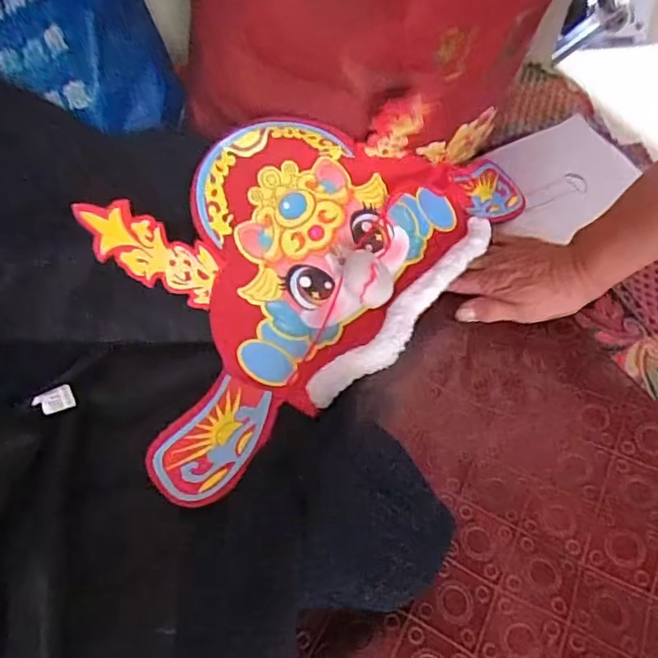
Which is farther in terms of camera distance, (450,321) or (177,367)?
(450,321)

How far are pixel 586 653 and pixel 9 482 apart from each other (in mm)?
358

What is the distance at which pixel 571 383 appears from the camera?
45.3 centimetres

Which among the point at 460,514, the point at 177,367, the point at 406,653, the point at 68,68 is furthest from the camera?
the point at 68,68

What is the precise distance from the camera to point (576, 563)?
365 millimetres

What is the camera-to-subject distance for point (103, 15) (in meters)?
0.497

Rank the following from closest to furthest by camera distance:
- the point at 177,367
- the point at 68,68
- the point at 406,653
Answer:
the point at 406,653 → the point at 177,367 → the point at 68,68

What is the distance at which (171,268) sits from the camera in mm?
432

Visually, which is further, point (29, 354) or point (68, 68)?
point (68, 68)

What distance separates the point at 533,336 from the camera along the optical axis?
49.1 centimetres

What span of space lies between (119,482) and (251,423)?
0.095 meters

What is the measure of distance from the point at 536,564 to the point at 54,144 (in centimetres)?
48.8

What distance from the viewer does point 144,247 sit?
1.376 ft

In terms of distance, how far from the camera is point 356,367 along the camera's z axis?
42.0cm

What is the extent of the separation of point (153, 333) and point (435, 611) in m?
0.272

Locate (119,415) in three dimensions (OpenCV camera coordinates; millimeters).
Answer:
(-149, 62, 406)

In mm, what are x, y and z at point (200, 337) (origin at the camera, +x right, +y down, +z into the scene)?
(-99, 7, 438)

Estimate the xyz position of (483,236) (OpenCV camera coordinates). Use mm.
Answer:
(138, -83, 511)

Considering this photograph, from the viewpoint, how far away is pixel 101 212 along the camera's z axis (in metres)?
0.398

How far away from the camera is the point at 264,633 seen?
293 mm

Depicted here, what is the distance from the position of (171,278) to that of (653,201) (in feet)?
1.166

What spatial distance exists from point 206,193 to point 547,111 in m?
0.485

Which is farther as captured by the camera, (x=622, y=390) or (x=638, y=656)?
(x=622, y=390)
